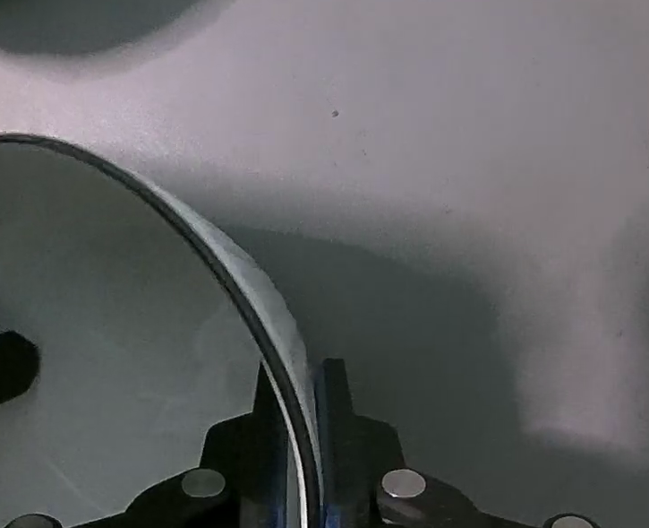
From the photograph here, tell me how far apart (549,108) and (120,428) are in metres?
0.140

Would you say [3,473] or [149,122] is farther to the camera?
[149,122]

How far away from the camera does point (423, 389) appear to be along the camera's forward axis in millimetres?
138

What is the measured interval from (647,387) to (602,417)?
0.015m

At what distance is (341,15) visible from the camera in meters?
0.137

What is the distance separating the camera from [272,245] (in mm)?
142

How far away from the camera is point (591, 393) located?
131 mm

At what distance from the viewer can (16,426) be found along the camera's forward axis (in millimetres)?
128

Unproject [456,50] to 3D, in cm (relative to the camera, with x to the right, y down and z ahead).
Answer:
(3.5, -5.5, 13.3)

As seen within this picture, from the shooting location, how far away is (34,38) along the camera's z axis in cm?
15.2

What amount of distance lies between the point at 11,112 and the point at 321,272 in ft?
0.371

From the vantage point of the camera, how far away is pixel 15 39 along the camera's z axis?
15.3 centimetres

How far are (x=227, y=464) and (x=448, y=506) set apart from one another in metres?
0.035

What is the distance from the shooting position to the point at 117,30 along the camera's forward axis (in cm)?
14.7

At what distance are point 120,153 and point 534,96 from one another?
11.5 cm

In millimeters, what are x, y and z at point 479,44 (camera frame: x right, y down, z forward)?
(41, -57, 132)

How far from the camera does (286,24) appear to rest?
14.0 cm

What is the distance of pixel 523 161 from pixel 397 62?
0.135ft

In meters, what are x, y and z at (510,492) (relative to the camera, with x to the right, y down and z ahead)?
(0.051, 0.062, 0.135)
